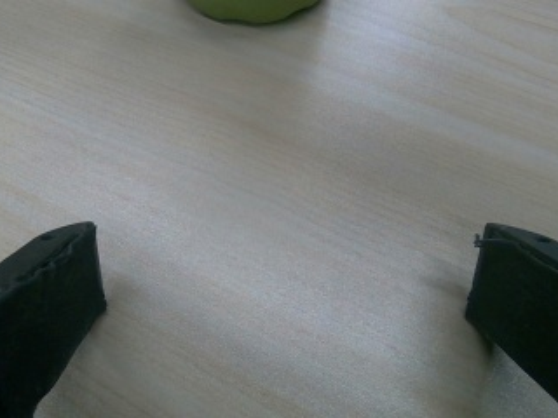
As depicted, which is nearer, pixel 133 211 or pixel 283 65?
pixel 133 211

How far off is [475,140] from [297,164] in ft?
0.194

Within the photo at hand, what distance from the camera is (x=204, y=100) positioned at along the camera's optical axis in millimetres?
128

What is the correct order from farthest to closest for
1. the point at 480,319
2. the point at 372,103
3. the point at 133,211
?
1. the point at 372,103
2. the point at 133,211
3. the point at 480,319

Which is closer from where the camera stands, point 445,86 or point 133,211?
point 133,211

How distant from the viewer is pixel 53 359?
6.6 centimetres

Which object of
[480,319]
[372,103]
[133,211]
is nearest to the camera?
[480,319]

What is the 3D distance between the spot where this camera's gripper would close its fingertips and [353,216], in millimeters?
22

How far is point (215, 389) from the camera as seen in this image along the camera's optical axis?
9.0 centimetres

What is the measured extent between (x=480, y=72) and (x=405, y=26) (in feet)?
0.108

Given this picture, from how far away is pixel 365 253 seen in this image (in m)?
0.108

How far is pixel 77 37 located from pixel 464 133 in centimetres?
14.4

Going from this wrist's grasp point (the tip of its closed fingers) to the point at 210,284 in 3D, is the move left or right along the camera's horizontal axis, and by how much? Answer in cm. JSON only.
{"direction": "left", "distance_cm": 1.8}

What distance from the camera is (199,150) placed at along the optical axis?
0.119 m

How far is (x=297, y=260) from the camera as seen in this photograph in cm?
10.6

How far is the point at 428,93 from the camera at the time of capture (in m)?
0.136

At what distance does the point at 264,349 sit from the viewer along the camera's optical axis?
0.311 feet

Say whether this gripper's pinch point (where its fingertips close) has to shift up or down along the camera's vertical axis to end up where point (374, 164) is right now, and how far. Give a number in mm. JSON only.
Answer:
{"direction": "up", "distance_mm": 20}

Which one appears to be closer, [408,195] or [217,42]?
[408,195]

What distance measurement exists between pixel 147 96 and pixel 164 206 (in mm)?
44

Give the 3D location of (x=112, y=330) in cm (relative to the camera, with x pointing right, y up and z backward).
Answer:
(-4.3, -3.1, -9.4)

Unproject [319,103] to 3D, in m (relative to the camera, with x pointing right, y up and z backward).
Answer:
(0.014, 0.036, -0.131)

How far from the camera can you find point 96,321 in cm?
9.4

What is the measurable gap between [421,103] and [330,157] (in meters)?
0.040

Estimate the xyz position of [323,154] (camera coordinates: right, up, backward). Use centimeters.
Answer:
(1.4, 1.7, -12.2)

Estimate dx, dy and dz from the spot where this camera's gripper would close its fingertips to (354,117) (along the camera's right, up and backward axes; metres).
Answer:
(0.025, 0.037, -0.016)
